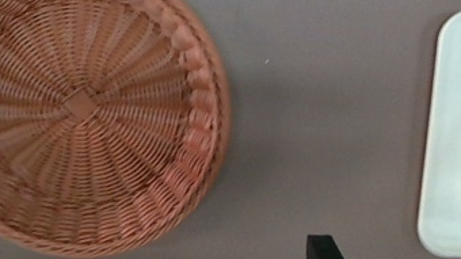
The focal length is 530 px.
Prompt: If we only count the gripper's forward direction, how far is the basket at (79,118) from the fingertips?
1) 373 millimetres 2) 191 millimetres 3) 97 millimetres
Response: 1

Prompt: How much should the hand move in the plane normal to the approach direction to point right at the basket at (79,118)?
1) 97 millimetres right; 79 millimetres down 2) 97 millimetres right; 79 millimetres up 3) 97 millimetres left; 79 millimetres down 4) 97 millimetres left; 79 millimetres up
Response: 3

